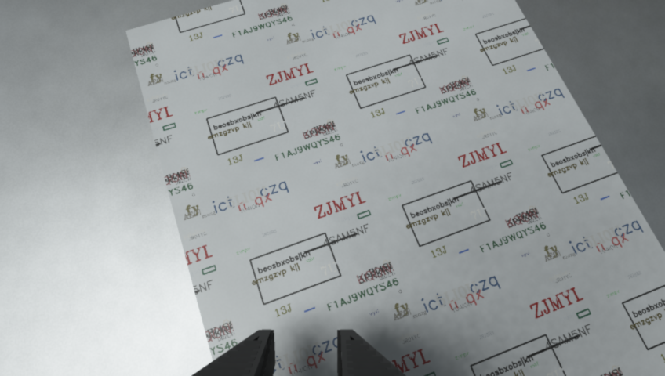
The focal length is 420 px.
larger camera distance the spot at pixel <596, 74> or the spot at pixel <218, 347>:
The spot at pixel <596, 74>
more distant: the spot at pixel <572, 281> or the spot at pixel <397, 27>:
The spot at pixel <397, 27>
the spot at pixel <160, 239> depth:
7.6 inches
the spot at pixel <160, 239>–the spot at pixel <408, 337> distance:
4.8 inches
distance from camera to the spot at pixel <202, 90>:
8.5 inches
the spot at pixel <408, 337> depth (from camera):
7.2 inches
